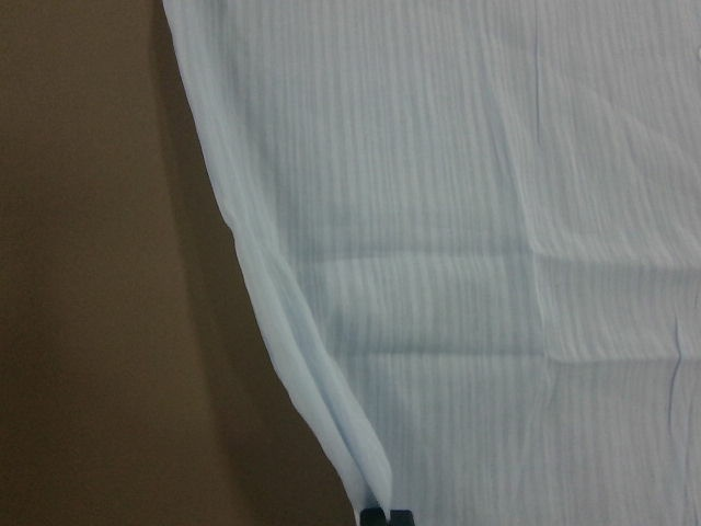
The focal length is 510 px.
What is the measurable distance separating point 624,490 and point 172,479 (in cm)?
17.2

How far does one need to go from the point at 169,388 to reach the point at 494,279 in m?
0.135

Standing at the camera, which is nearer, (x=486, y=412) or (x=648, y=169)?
(x=486, y=412)

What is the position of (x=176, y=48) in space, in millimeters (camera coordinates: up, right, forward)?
(94, -75, 220)

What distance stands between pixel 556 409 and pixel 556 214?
8.2 cm

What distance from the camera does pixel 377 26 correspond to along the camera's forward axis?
0.232 meters

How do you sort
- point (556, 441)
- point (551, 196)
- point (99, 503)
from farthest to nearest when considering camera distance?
point (551, 196)
point (556, 441)
point (99, 503)

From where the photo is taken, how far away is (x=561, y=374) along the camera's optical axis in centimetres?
20.4

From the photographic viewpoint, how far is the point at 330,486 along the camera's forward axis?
0.617ft

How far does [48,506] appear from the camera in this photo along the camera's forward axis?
0.581 ft

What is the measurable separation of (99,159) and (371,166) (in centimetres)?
11.2

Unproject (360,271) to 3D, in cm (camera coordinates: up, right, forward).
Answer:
(-0.2, 0.4, 20.6)

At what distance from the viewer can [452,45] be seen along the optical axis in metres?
0.234

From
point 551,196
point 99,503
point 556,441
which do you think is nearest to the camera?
point 99,503

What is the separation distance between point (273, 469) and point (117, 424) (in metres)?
0.059

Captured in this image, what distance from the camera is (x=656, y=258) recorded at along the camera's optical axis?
0.723ft

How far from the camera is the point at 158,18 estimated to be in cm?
22.5

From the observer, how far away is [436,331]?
204 mm

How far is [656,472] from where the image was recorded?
20.0 centimetres

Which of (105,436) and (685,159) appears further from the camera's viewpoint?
(685,159)

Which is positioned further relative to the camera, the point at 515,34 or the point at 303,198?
the point at 515,34

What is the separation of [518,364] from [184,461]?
0.133 m

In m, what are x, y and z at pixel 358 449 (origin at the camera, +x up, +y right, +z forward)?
(-0.061, 0.003, 0.170)
